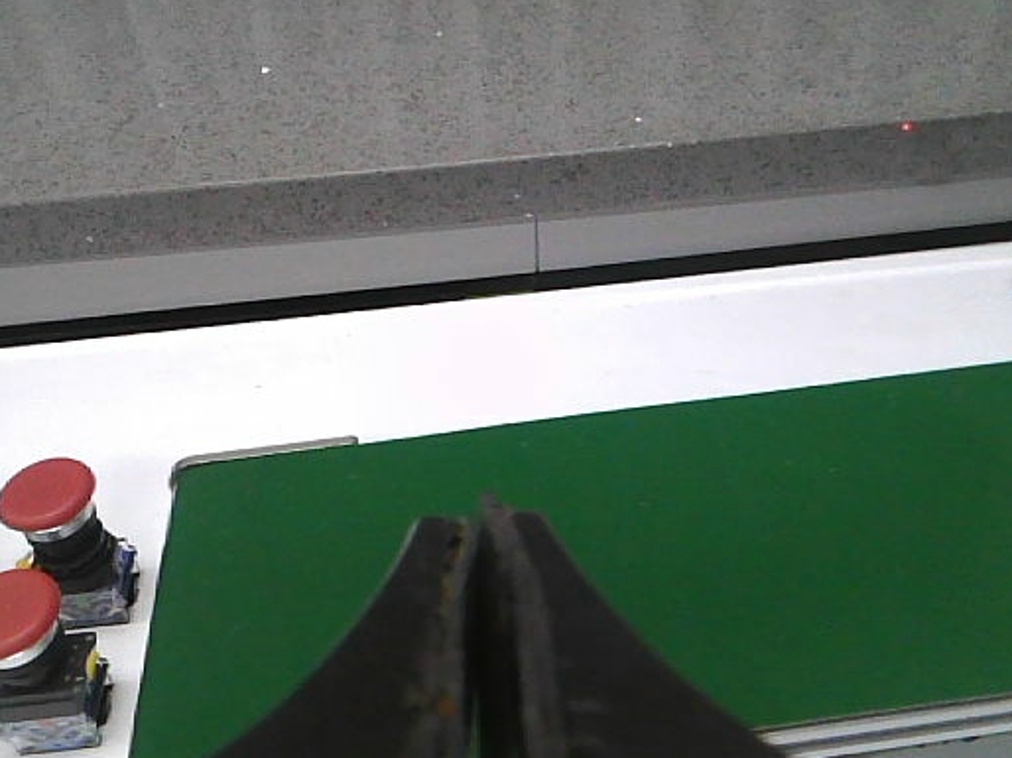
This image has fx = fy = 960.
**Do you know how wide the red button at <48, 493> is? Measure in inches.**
Somewhere near 1.4 inches.

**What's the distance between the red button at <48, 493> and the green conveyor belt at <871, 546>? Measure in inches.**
They're about 12.6 inches apart.

